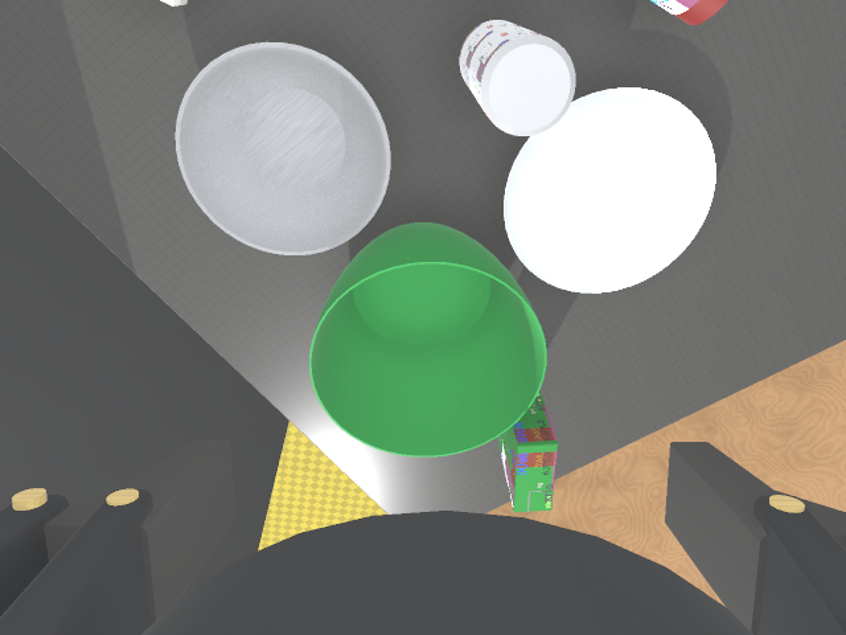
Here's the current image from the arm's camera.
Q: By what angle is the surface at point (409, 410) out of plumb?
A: 8°
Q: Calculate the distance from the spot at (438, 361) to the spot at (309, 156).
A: 214mm
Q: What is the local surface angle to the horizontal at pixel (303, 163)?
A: 0°
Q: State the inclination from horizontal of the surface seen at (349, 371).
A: 80°
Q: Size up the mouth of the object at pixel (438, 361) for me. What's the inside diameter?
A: 167mm
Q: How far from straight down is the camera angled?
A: 30°
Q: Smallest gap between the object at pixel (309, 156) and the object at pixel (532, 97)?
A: 63mm
